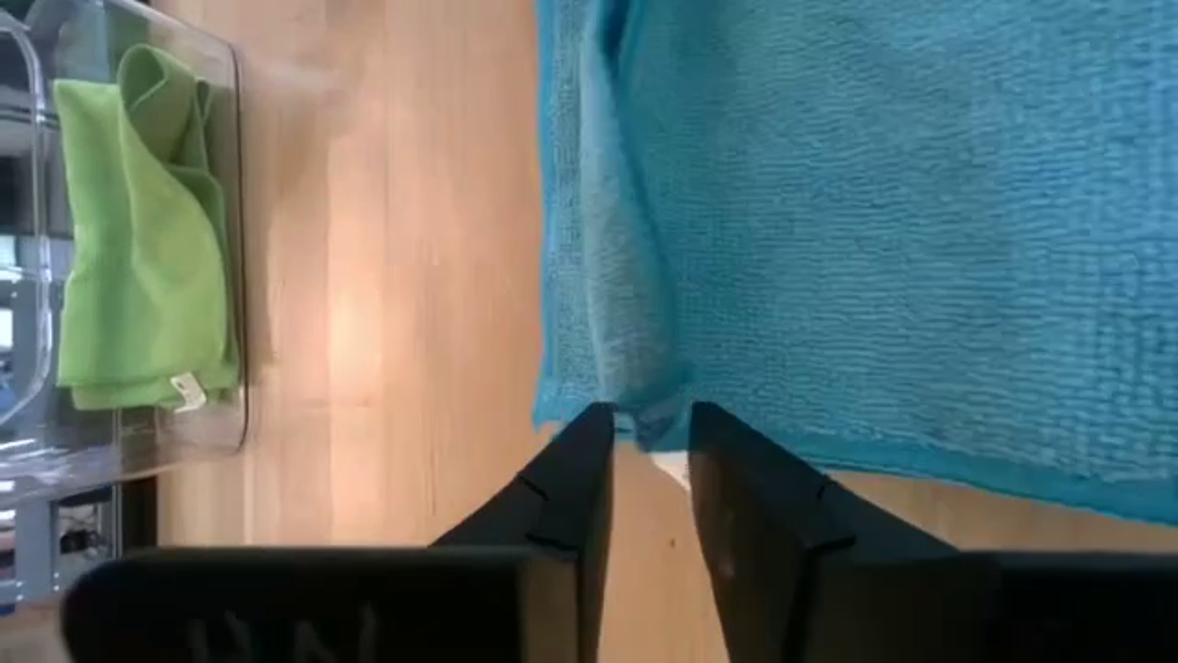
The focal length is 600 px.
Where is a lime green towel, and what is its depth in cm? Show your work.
Location: (150, 306)
Edge pixels: (144, 46), (148, 404)
Span in pixels = √((148 − 144)² + (404 − 46)²) = 358 px
Real span ≈ 20.6 cm
Distance from the camera = focal length × real span / span in pixels = 600 × 20.6 / 358 = 34.5 cm
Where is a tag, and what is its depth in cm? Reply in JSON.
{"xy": [186, 385], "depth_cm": 33.3}
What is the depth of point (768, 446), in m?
0.085
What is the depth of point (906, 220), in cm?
11.5
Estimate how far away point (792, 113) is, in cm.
13.0
